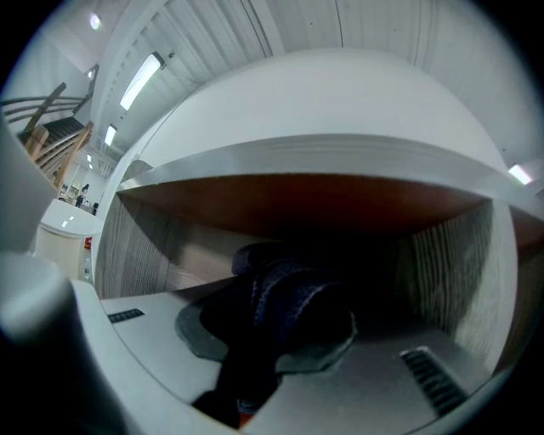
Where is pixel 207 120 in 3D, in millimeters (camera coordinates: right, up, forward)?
(-242, 366, 408)

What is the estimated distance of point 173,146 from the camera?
1.437 feet

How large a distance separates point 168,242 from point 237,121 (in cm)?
35.7

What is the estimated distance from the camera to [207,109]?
477mm

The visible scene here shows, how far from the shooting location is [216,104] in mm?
459

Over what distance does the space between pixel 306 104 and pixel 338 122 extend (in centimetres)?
11.5

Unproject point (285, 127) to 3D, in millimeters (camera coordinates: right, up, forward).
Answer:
(32, 182, 242)

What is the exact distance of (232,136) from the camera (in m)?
0.293

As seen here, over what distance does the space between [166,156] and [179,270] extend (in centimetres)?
50.0

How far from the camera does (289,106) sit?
0.270 metres

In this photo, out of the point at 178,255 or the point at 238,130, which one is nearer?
the point at 178,255

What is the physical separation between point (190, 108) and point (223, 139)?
74.0 centimetres

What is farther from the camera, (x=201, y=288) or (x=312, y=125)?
(x=312, y=125)

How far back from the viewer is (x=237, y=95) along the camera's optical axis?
42.2cm

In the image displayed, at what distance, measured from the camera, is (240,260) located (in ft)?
0.327

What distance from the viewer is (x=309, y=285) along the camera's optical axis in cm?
6.7

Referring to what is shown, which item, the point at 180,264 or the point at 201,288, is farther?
the point at 180,264
